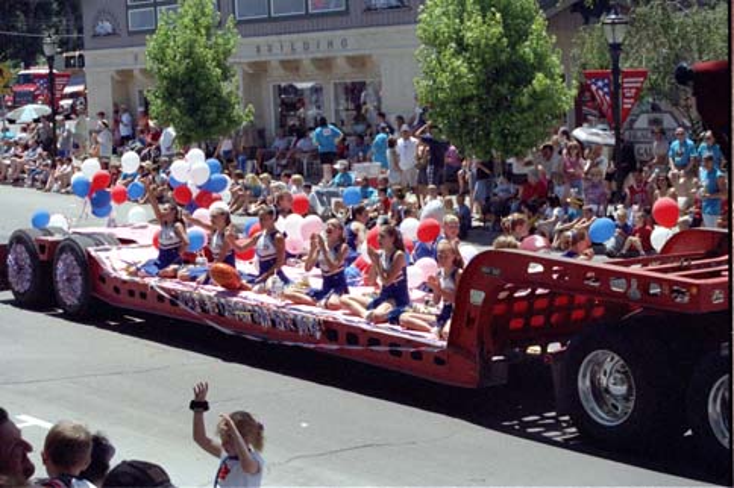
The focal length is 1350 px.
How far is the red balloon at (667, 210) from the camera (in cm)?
1301.6
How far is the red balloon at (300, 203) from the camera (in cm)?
1604.7
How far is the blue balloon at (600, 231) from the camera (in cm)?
1255.5
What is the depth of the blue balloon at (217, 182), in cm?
1650.0
